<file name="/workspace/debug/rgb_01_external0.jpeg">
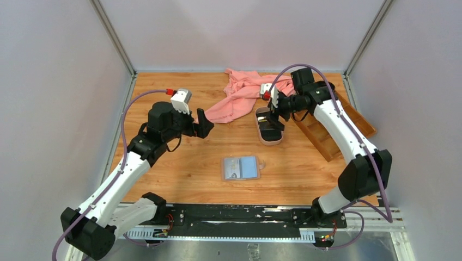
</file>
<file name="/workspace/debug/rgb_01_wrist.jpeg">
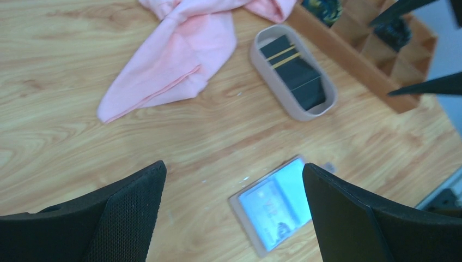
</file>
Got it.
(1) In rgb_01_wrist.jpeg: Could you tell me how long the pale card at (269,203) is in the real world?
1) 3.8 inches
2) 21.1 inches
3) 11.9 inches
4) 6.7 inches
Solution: 1
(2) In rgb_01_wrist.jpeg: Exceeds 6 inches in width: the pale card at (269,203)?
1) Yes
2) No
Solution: 2
